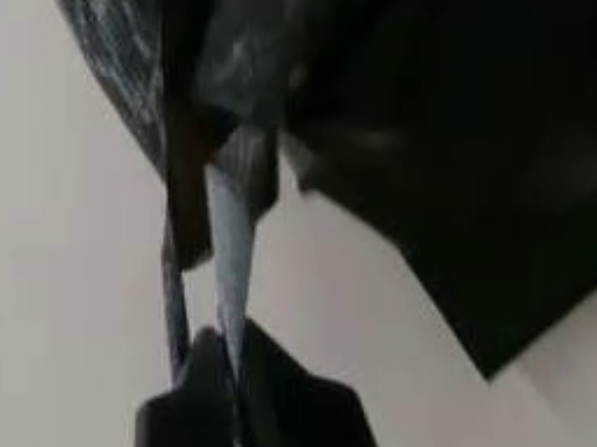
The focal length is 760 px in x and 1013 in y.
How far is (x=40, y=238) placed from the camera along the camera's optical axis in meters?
0.464

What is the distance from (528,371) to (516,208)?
3.84 inches

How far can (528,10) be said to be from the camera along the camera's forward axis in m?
0.306

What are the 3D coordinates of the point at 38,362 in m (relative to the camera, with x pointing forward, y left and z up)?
(0.504, 0.181, -0.071)

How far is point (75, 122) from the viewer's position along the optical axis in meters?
0.429

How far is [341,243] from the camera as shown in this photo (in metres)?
0.420

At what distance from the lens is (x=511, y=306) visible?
1.223 feet

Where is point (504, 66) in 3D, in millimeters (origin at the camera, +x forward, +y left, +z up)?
(312, -74, 43)

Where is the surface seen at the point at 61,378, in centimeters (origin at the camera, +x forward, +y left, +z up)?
(50.5, 16.4, -7.9)

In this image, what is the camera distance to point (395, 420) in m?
0.454

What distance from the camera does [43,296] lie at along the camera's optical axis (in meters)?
0.481

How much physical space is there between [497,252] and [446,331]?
6.9 centimetres

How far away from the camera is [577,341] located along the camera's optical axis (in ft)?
1.346

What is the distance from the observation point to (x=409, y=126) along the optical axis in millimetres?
322
